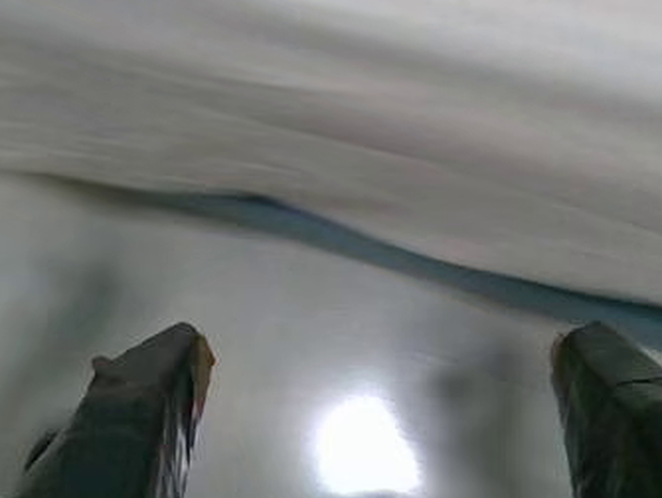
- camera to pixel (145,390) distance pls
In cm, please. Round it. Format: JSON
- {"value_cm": 8}
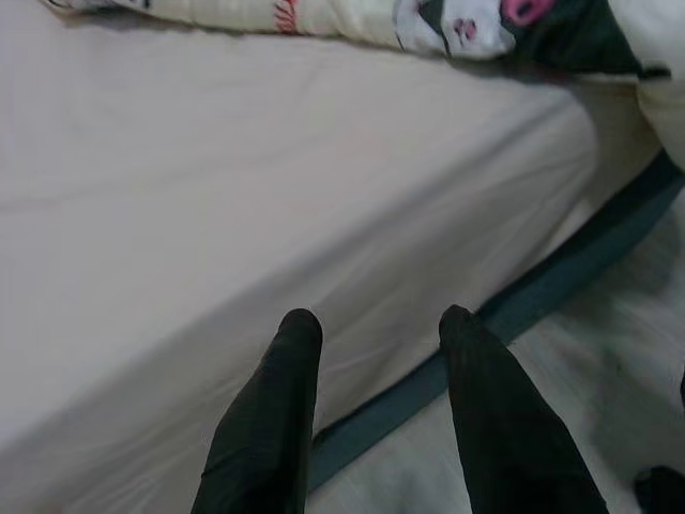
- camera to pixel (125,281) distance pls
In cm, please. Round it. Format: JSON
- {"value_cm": 27}
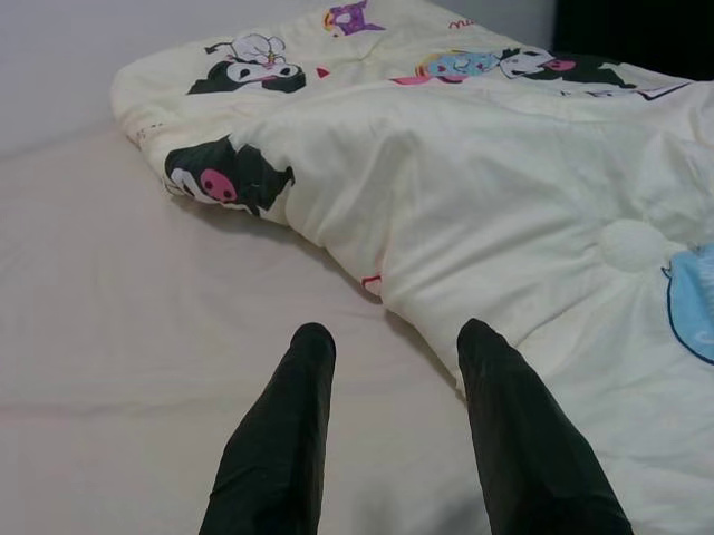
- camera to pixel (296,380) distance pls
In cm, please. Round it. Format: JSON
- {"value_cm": 8}
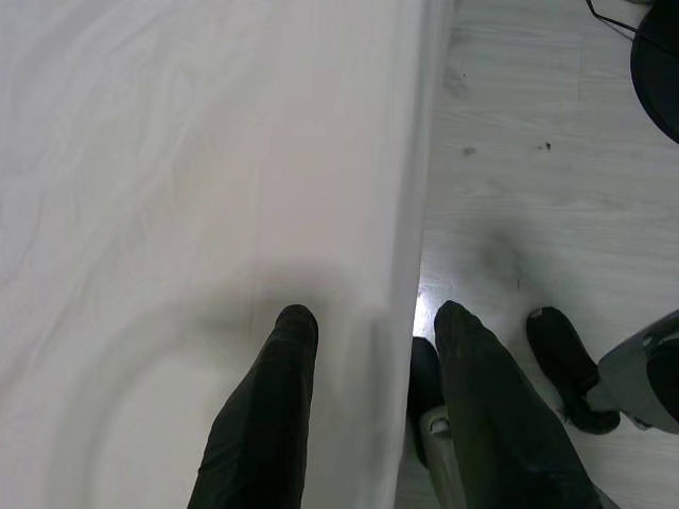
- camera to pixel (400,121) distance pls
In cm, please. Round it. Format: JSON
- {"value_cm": 24}
